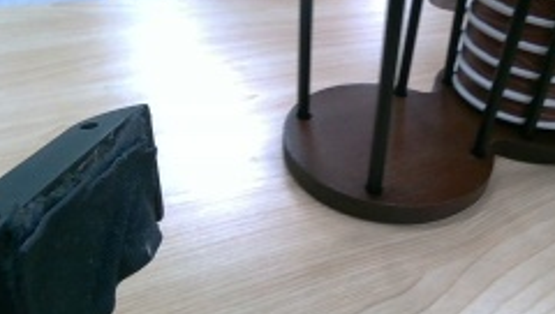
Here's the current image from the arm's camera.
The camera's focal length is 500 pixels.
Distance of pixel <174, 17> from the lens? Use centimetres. 40.1 cm
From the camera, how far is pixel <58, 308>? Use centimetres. 7.0 cm
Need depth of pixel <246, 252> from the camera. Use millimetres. 205 mm
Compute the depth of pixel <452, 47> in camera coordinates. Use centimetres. 28.3 cm
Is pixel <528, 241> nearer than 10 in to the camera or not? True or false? true
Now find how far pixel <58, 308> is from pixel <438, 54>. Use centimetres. 34.1 cm
